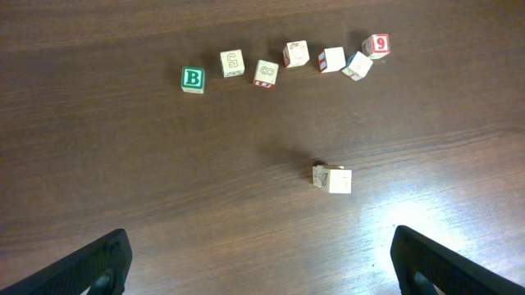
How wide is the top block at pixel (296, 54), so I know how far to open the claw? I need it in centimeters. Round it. 4 cm
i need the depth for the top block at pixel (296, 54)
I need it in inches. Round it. 16 in
